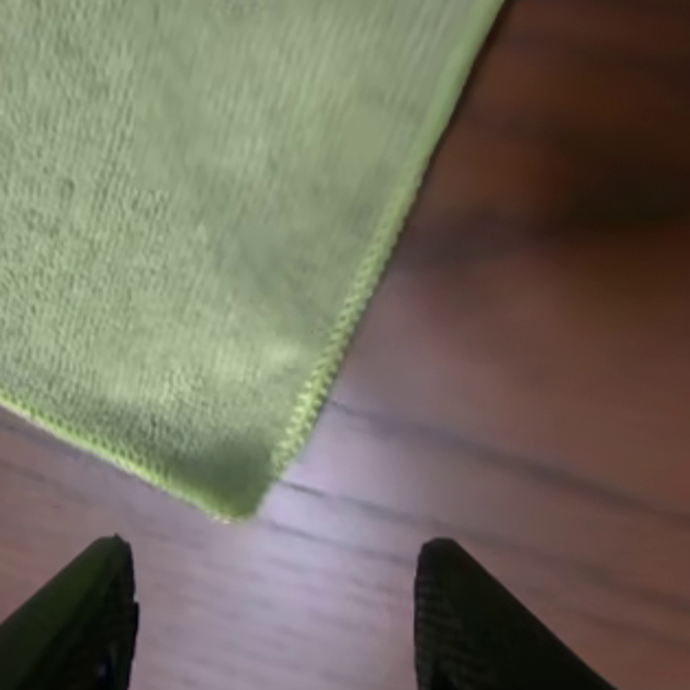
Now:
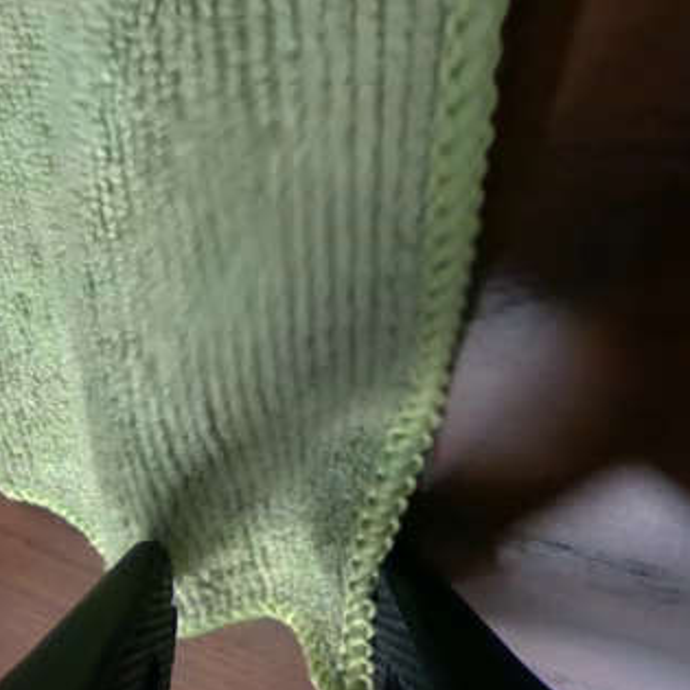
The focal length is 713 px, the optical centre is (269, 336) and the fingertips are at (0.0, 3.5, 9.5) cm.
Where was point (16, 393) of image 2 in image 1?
out of view
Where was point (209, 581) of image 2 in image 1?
[128, 451]
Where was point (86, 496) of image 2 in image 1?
[13, 370]
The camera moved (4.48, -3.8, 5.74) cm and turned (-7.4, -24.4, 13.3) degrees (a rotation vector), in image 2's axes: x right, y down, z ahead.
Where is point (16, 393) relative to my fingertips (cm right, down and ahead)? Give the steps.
Same point in image 1: out of view, so can't triangulate
Depth by eye ≈ 11.7 cm
Right of the camera = (x − centre x) × depth / focal length = (16 − 269) × 11.7 / 713 = -4.2 cm
Down from the camera = (y − centre y) × depth / focal length = (393 − 336) × 11.7 / 713 = 0.9 cm
From the fingertips = (right, down, depth) − fingertips = (-4.2, 0.9, 11.7) − (0.0, 3.5, 9.5) = (-4.2, -2.6, 2.2) cm
Would the fingertips close on that exact spot? no
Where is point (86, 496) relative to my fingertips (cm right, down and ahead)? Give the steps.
Same point in image 1: (13, 370)
Lens distortion: small
Without the rotation = (13, 370) rotated by (7.4, 24.4, -13.3) degrees = (328, 298)
Parallax in x = 328 − 86 = 242 px
Pixels from centre = 328 − 269 = 59 px
Depth = (focal length × move right − pixels from centre × move ahead) / parallax = (713 × 4.48 − 59 × 5.74) / 242 = (3194.24 − 338.66) / 242 = 2855.58 / 242 = 11.8 cm
Right of the camera = (x − centre x) × depth / focal length = (86 − 269) × 11.8 / 713 = -3.0 cm
Down from the camera = (y − centre y) × depth / focal length = (496 − 336) × 11.8 / 713 = 2.6 cm
From the fingertips = (right, down, depth) − fingertips = (-3.0, 2.6, 11.8) − (0.0, 3.5, 9.5) = (-3.0, -0.9, 2.3) cm
Would the fingertips close on that exact spot? no
